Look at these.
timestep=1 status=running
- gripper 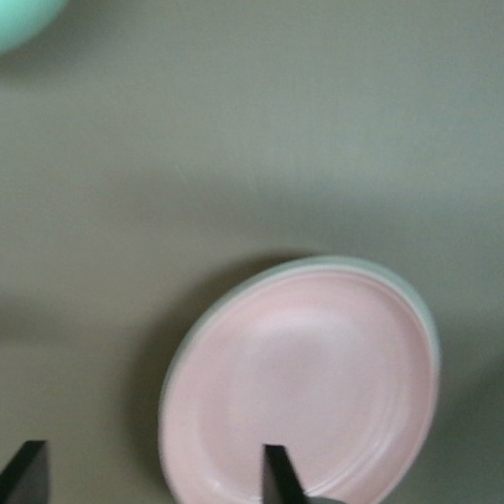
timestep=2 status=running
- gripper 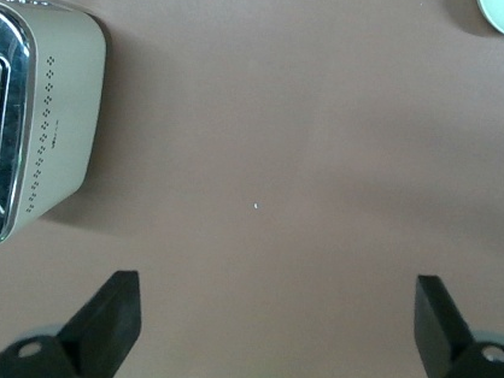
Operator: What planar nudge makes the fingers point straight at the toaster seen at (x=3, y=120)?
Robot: Left 0.276 metres, up 0.041 metres.
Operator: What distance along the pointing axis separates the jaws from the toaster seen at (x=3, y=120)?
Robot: Approx. 0.275 metres.
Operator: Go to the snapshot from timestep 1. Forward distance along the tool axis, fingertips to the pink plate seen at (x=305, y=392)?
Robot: Approx. 0.152 metres.
